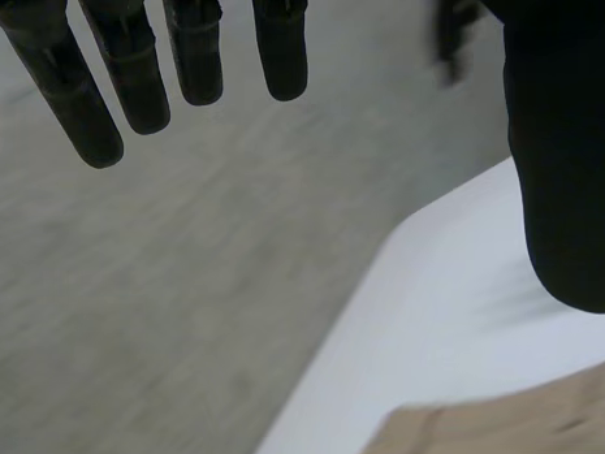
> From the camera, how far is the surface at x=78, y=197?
Relative to the camera, the surface at x=78, y=197 sits at a depth of 693 millimetres.
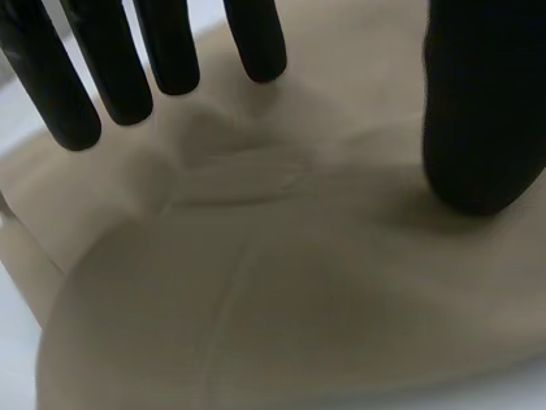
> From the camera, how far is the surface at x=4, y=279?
Relative to the camera, the surface at x=4, y=279 sits at a depth of 320 millimetres.
